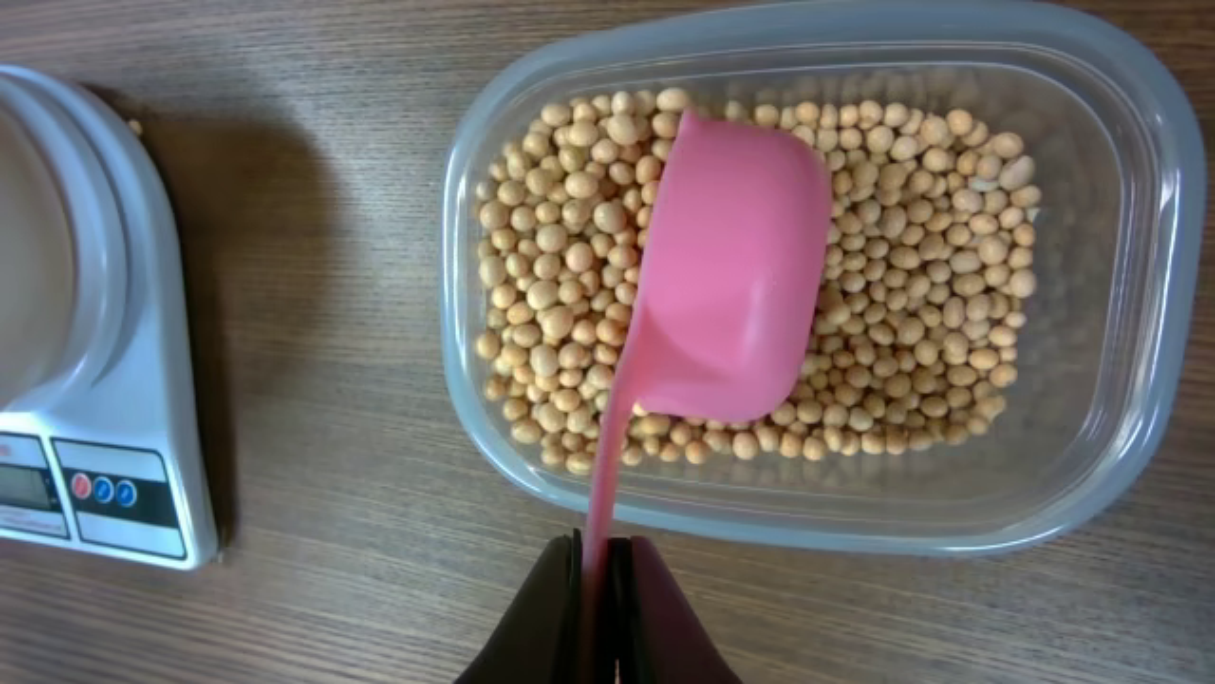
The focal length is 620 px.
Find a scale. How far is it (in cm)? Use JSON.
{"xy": [103, 477], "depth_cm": 27.8}
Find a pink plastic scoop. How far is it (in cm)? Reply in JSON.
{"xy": [735, 247], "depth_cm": 12.1}
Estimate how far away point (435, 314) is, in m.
0.242
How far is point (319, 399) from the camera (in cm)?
26.3
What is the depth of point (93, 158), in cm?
23.8
